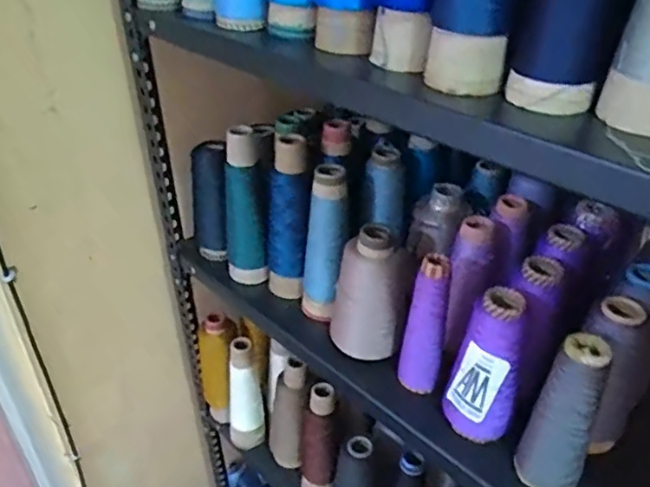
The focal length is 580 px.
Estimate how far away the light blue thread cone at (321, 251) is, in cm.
74.3
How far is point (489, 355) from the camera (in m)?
0.577
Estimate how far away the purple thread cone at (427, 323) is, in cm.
65.6
